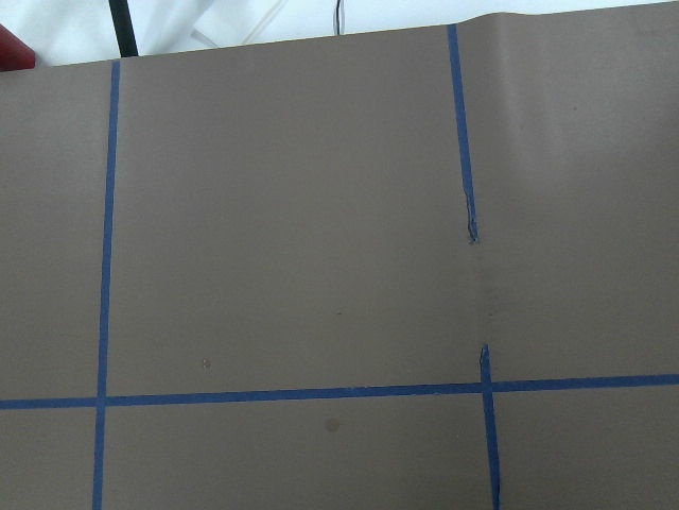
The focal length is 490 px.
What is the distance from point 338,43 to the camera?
565mm

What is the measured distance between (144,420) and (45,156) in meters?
0.328

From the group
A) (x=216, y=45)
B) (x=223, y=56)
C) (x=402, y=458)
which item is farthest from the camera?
(x=216, y=45)

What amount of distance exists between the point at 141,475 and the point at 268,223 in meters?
0.291

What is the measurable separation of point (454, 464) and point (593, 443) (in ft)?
0.436

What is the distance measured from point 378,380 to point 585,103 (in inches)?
14.34

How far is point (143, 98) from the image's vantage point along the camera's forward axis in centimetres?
57.8

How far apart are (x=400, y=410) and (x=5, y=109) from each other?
0.581 m

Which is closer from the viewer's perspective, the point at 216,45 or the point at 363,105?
the point at 363,105

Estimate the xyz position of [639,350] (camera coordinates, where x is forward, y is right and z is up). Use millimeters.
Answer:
(478, 290, -89)

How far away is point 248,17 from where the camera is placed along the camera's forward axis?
2.206 ft

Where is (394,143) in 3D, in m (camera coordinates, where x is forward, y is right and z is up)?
(0.538, 0.059, 0.124)

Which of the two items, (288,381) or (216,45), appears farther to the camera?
(216,45)

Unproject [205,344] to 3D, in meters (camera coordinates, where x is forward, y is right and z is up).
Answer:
(0.522, -0.142, -0.092)

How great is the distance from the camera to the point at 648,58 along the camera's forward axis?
523 mm

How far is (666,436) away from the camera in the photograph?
462mm

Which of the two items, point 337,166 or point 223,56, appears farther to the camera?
point 223,56

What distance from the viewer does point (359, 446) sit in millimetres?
489

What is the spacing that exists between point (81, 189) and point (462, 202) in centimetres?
42.9

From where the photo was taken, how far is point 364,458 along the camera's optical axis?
1.598ft

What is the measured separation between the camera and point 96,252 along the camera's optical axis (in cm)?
55.2

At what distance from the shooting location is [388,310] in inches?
20.01

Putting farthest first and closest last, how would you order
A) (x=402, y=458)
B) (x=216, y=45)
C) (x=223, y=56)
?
(x=216, y=45)
(x=223, y=56)
(x=402, y=458)
